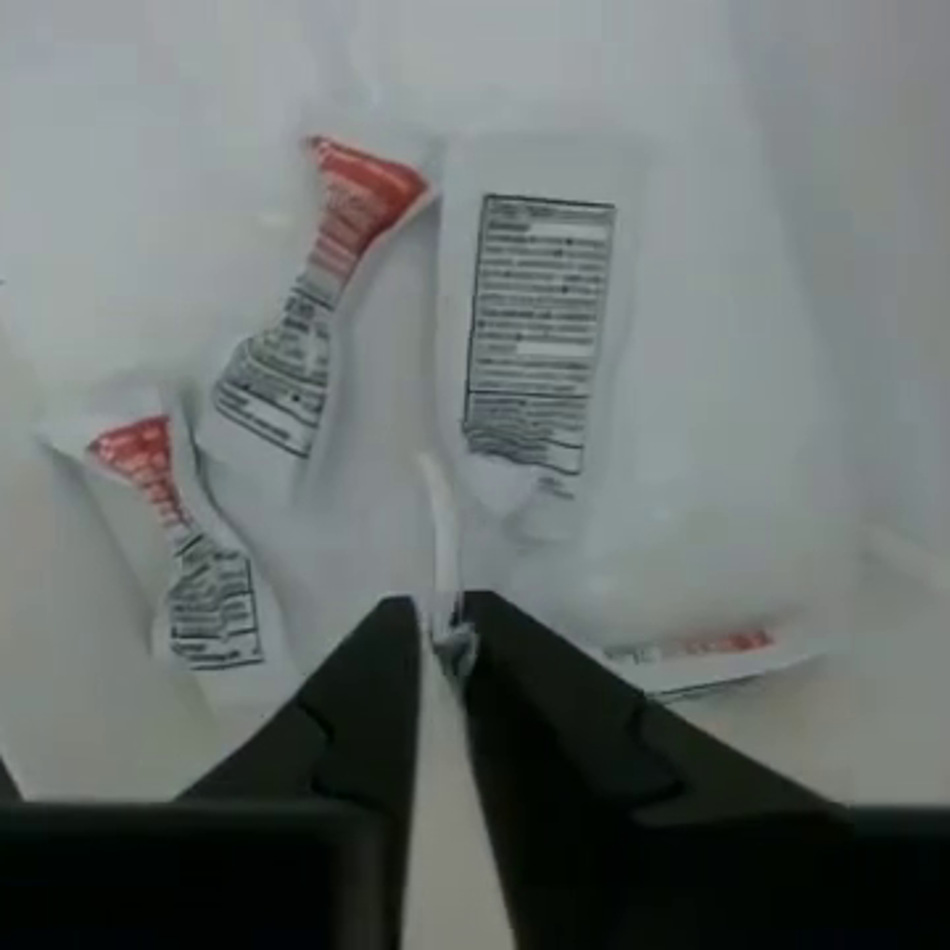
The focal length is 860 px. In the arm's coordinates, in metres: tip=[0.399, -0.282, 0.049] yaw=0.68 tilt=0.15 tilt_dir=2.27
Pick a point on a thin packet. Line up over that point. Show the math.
Thin packet: at (439, 539)
Spot straight below the gripper: (412, 539)
Gap right in the image: about 0.005 m
Gap up in the image: about 0.000 m
Image right, in the arm's axes = (cos(yaw), sin(yaw)) = (cos(0.68), sin(0.68)) = (0.778, 0.629)
Image up, in the arm's axes = (-sin(yaw), cos(yaw)) = (-0.629, 0.778)
Move = gap right * image right + gap up * image up = 0.005 * (0.778, 0.629) + 0.000 * (-0.629, 0.778) = (0.004, 0.003) m
Target = tip + move = (0.399, -0.282) + (0.004, 0.003) = (0.403, -0.279) m
Length of the move = sqrt(0.004^2 + 0.003^2) = 0.005 m
Lined up already (within 0.02 m)? 0.005 < 0.02, so yes
